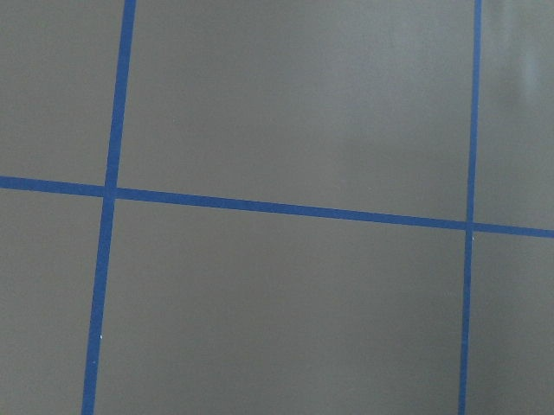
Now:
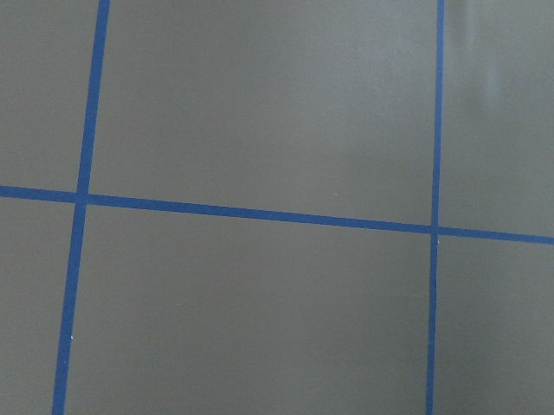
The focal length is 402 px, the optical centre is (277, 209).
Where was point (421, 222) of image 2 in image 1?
[455, 218]
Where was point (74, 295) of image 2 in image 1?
[102, 293]
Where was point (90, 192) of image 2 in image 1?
[118, 186]
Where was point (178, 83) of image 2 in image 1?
[208, 71]
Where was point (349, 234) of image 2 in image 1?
[382, 230]
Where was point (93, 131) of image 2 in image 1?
[121, 122]
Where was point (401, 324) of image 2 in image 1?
[434, 323]
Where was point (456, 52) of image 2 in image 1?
[494, 39]
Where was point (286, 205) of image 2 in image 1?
[318, 200]
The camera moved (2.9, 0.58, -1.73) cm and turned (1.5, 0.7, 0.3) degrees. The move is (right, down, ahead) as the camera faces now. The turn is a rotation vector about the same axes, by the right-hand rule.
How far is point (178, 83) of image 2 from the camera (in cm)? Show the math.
In image 1: (208, 71)
Lens distortion: small
With the camera's turn undone = (208, 71) rotated by (-1.5, -0.7, -0.3) degrees = (203, 83)
Disparity in x = 203 - 178 = 25 px
Pixels from centre = 203 - 277 = -74 px
Depth = (focal length * move right - pixels from centre * move ahead) / disparity = (402 * 2.9 - (-74) * (-1.73)) / 25 = (1165.8 - 128.02) / 25 = 1037.78 / 25 = 41.5 cm
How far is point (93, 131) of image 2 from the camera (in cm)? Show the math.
In image 1: (121, 122)
Lens distortion: small
With the camera's turn undone = (121, 122) rotated by (-1.5, -0.7, -0.3) degrees = (116, 133)
Disparity in x = 116 - 93 = 23 px
Pixels from centre = 116 - 277 = -161 px
Depth = (focal length * move right - pixels from centre * move ahead) / disparity = (402 * 2.9 - (-161) * (-1.73)) / 23 = (1165.8 - 278.53) / 23 = 887.27 / 23 = 38.6 cm
